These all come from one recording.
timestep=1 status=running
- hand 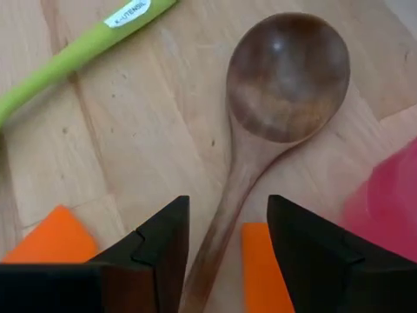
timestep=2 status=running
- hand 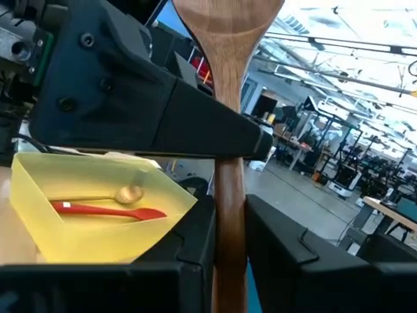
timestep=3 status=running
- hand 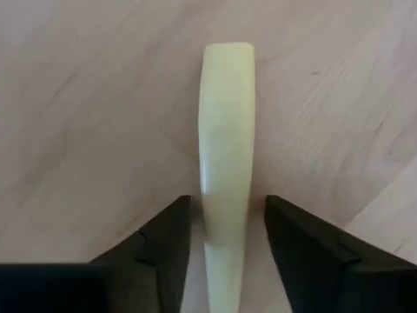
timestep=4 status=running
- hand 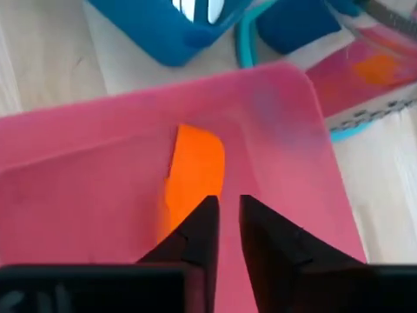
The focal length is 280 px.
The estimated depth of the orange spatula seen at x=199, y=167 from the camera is 18.8 centimeters.
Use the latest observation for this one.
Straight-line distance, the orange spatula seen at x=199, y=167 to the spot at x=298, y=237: 12.2 centimeters.
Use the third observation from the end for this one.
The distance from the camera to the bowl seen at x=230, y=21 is 12.0 centimeters.
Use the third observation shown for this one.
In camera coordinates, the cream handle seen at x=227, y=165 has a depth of 9.0 centimeters.
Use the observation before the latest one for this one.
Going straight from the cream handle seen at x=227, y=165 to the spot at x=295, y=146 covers 3.2 centimeters.
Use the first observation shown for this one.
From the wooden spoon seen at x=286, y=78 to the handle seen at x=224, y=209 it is 7.1 centimeters.
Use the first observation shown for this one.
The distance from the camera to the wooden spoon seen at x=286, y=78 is 14.1 centimeters.
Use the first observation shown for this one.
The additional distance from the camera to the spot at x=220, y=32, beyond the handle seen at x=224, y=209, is 3.5 centimeters.
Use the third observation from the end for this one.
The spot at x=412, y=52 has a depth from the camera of 404.7 centimeters.
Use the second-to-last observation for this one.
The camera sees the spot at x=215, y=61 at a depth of 8.9 centimeters.
